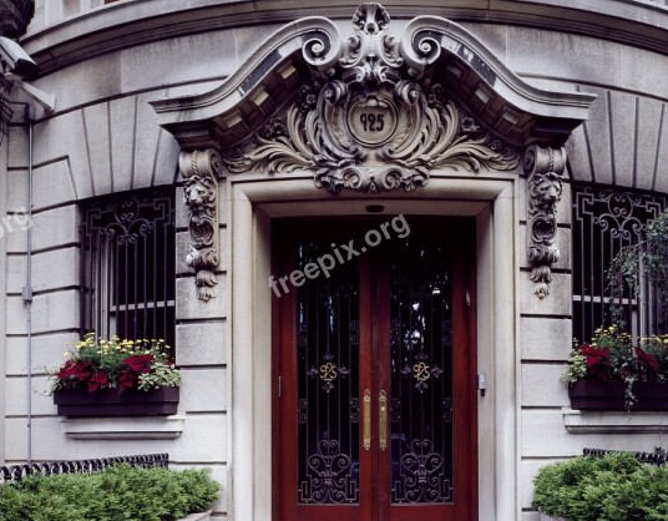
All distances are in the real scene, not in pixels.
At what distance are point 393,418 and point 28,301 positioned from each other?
4461 millimetres

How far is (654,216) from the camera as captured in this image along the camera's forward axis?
1072 centimetres

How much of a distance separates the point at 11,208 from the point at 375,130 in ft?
15.2

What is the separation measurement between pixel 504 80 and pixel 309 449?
439 cm

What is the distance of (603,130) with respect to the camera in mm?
10262

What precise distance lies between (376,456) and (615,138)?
430 centimetres

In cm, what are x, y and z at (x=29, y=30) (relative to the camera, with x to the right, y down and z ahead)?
(-362, -273, 1163)

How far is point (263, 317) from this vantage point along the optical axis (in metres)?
10.2

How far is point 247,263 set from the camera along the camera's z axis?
9859 mm

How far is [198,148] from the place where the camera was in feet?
32.1

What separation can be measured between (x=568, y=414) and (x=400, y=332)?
2.03 m

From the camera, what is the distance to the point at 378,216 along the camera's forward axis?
414 inches

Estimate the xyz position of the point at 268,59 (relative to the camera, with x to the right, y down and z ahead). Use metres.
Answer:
(-0.63, -1.95, 9.39)

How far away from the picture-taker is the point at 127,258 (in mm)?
10846

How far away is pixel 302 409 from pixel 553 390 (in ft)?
8.90

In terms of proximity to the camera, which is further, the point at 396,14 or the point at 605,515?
the point at 396,14

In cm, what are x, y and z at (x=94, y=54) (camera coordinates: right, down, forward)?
(-269, -231, 1093)

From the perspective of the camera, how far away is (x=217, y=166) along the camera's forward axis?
9.86 meters

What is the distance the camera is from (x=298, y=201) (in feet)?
32.7
